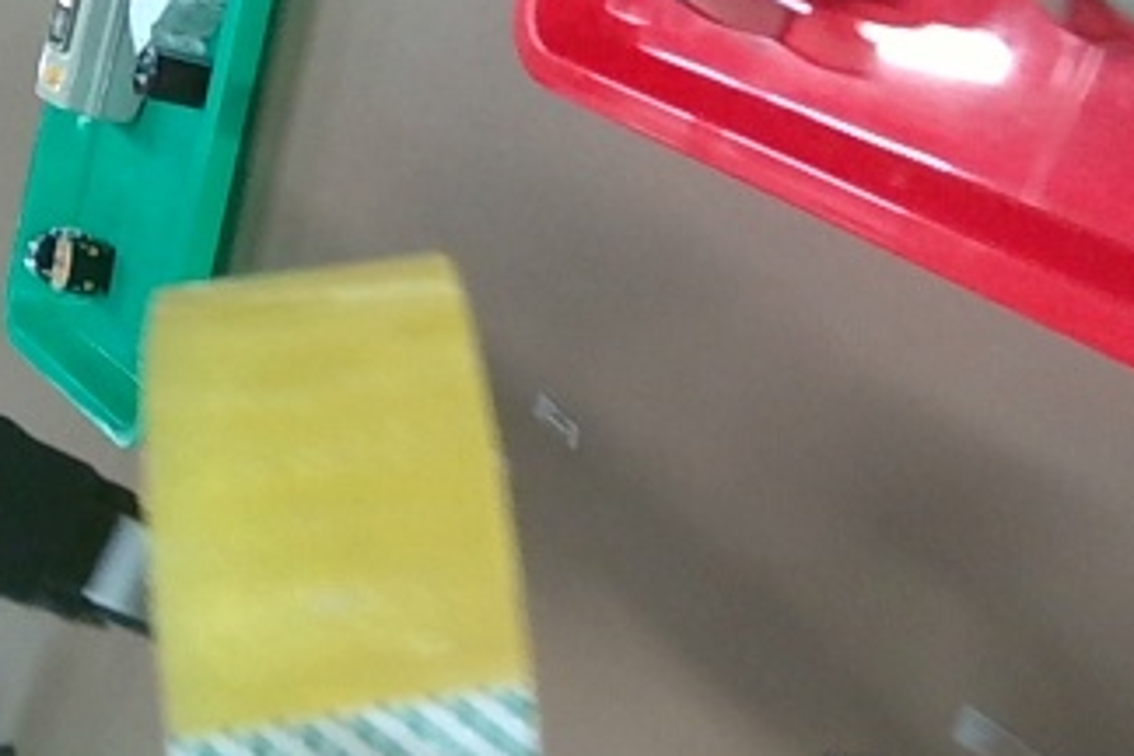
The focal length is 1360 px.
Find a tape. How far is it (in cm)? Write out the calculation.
Pixel: (348, 677)
Opposite edges: (157, 622), (518, 579)
Size in pixels = √((518 − 157)² + (622 − 579)²) = 364 px
Actual size ≈ 5.0 cm
Distance = focal length × actual size ÷ size in pixels = 1360 × 5.0 ÷ 364 = 18.7 cm
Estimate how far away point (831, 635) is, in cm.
41.2
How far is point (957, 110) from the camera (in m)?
0.395
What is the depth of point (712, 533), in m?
0.453
